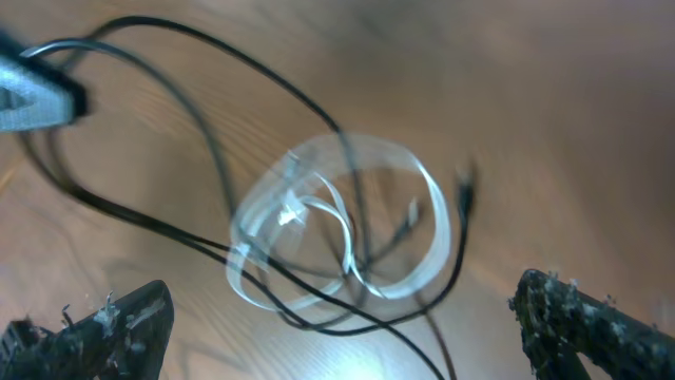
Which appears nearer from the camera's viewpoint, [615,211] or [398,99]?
[615,211]

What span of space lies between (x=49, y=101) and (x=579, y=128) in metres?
0.362

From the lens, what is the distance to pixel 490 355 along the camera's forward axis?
0.268m

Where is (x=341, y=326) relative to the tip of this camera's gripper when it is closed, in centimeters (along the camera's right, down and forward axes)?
(0.7, 9.8, 23.4)

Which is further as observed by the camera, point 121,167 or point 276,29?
point 121,167

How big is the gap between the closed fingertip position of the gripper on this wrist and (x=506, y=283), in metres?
0.235

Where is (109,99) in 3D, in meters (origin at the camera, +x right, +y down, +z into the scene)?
(-0.449, -0.176, 0.676)

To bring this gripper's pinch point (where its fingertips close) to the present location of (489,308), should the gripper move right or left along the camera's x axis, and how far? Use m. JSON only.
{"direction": "right", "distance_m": 0.127}

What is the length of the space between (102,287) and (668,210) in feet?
2.165

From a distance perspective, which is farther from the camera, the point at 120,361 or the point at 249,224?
the point at 249,224

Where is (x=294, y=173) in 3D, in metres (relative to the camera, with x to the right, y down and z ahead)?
(-0.047, -0.018, 0.410)

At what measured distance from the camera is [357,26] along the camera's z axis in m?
0.437

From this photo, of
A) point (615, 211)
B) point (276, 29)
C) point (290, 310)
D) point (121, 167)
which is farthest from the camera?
point (121, 167)

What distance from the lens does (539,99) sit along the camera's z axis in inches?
12.19

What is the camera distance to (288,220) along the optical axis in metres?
0.394

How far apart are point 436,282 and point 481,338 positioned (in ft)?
0.181

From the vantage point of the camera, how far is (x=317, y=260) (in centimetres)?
36.2

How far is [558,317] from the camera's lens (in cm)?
7.6

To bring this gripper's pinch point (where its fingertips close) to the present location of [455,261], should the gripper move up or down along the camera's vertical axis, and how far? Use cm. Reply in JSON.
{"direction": "down", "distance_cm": 2.9}

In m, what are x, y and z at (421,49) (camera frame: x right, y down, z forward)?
(0.098, -0.156, 0.383)

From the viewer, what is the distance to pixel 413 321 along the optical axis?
0.988 ft

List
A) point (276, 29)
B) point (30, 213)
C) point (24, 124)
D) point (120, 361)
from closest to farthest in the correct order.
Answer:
1. point (120, 361)
2. point (24, 124)
3. point (276, 29)
4. point (30, 213)

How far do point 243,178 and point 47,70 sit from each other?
29.4cm

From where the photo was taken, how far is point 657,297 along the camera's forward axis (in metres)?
0.235

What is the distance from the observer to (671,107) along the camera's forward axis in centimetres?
26.4

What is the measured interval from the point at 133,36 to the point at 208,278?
22.97 inches

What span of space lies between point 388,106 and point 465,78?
83 mm
